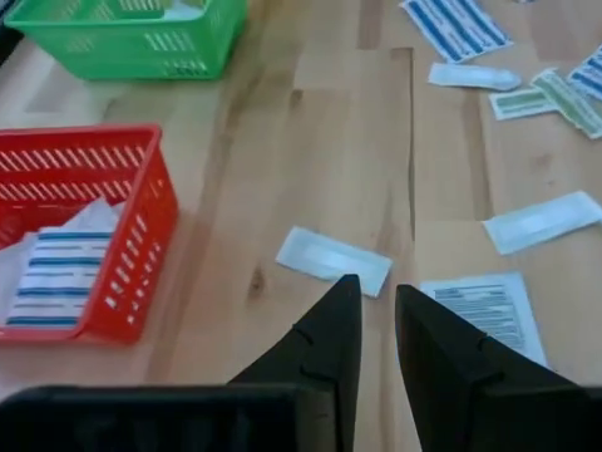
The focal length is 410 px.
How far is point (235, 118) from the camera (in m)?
0.287
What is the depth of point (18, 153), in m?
0.228
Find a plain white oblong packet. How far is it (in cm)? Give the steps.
Pixel: (448, 74)
Opposite edges: (429, 73), (521, 80)
Size in pixels = √((521 - 429)² + (80 - 73)²) = 92 px
True size ≈ 6.1 cm
Distance from the camera = focal length × true size / size in pixels = 410 × 6.1 / 92 = 27.2 cm
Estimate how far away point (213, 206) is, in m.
0.248
